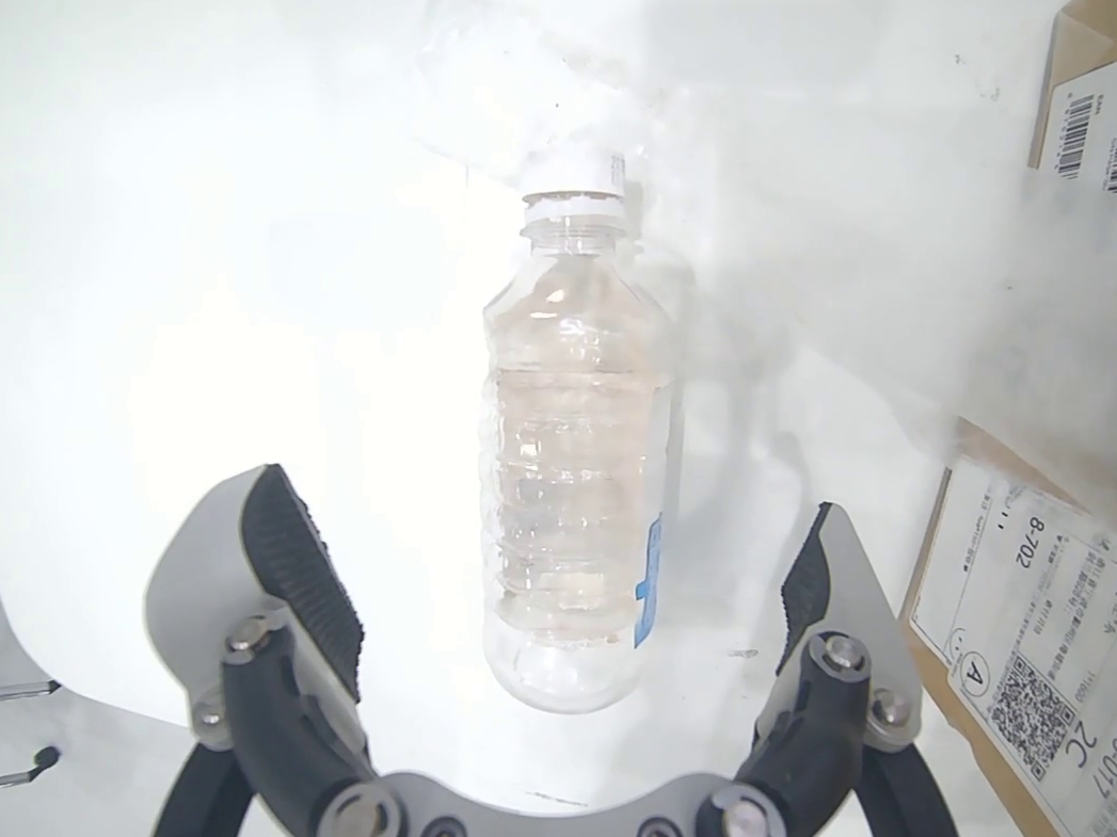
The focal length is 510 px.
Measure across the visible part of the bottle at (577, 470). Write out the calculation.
True span ~ 17.4 cm
Endpoints: (577, 146), (577, 711)
Span in the image = 711 - 146 = 565 px
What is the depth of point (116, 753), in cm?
130.3
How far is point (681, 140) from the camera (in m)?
0.165
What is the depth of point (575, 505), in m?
0.155
